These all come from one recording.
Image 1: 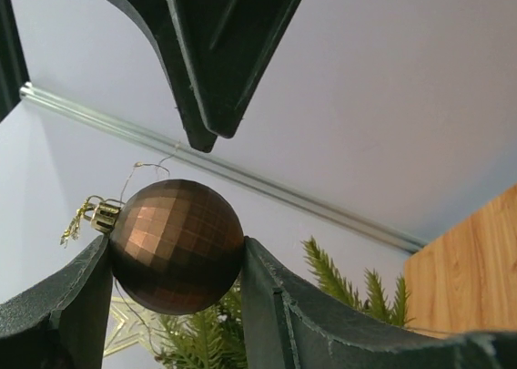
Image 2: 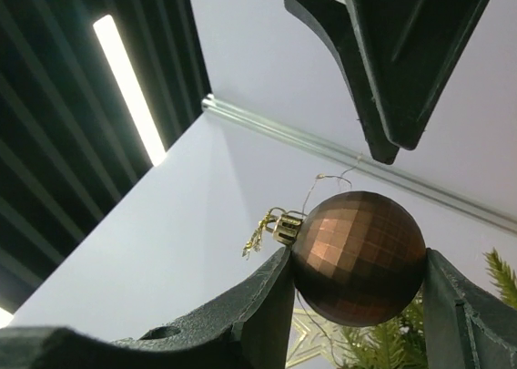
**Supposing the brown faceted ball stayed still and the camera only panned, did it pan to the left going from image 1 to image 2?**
yes

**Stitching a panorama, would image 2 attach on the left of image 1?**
yes

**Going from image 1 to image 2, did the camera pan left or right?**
left

